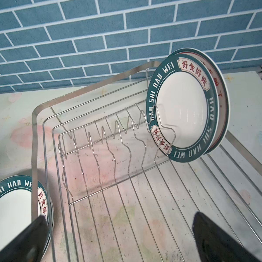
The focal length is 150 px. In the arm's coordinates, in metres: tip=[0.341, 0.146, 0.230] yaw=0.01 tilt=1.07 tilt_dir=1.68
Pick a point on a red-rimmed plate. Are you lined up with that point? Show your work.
Red-rimmed plate: pixel (224, 97)
Where the gripper would land if lowered vertically: (136, 236)
Offset right in the image ≈ 0.136 m
Offset up in the image ≈ 0.140 m
Image right, in the arm's axes = (cos(yaw), sin(yaw)) = (cos(0.01), sin(0.01)) = (1.000, 0.010)
Image up, in the arm's axes = (-sin(yaw), cos(yaw)) = (-0.010, 1.000)
Move = offset right · image right + offset up · image up = 0.136 · (1.000, 0.010) + 0.140 · (-0.010, 1.000) = (0.135, 0.141) m
Goal = tip + move = (0.341, 0.146) + (0.135, 0.141) = (0.476, 0.287) m
Distance to move = √(0.135² + 0.141²) = 0.195 m
Lined up (within 0.02 m)? 0.195 ≥ 0.02, so no
